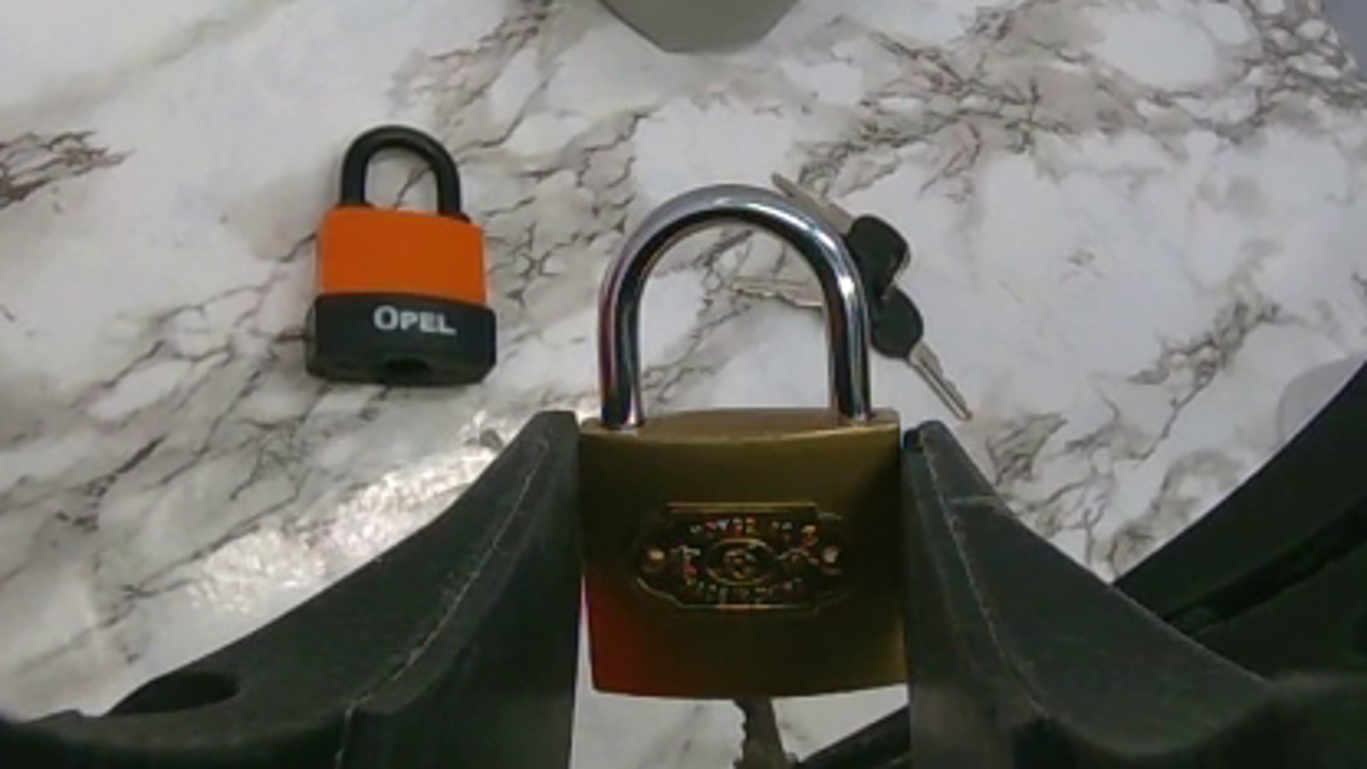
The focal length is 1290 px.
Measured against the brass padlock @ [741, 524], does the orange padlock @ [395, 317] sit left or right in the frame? left
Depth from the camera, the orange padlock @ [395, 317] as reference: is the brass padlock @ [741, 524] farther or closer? closer
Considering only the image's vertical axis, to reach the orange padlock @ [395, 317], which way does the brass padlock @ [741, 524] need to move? up
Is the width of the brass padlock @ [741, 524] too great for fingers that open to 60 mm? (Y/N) N
